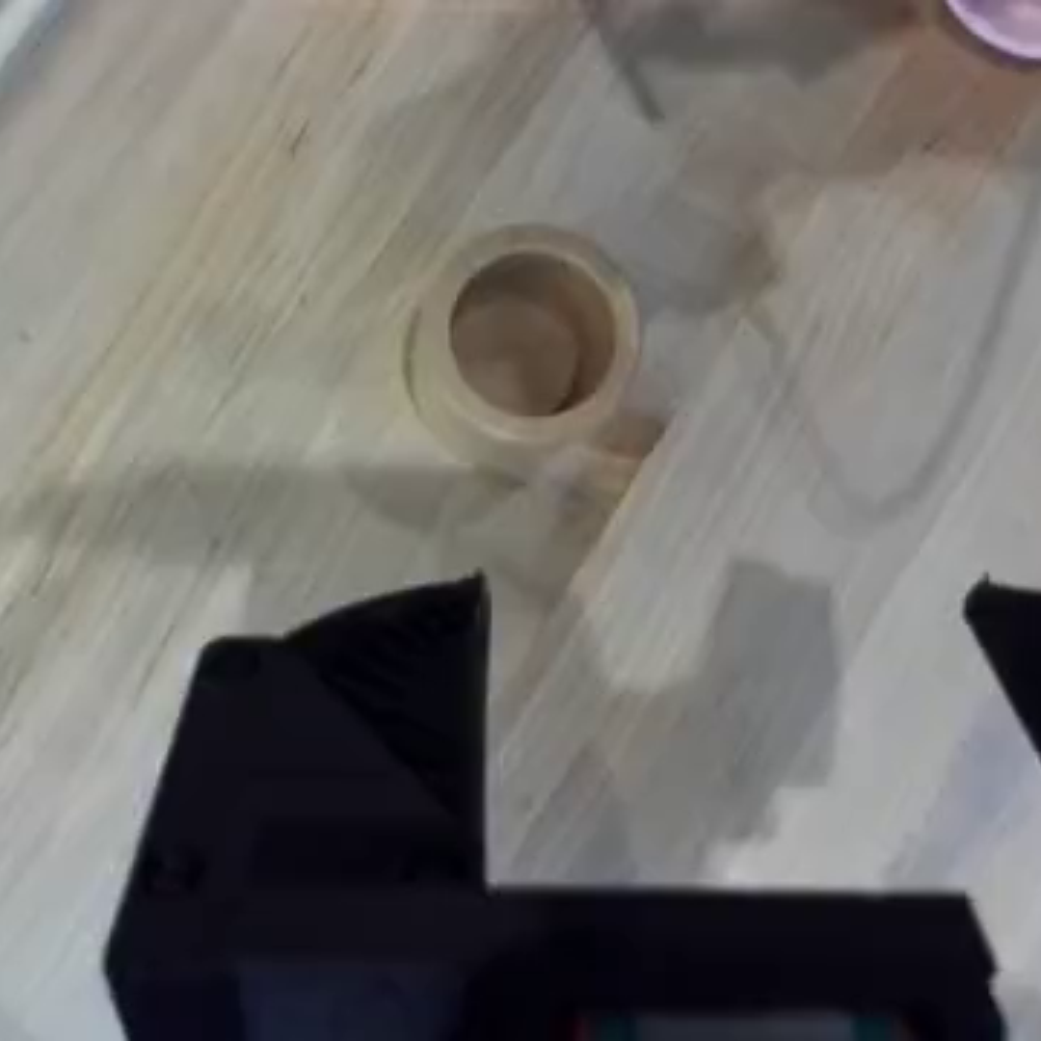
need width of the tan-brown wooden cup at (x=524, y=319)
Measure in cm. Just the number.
5.9
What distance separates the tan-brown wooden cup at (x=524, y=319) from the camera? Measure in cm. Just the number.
32.3
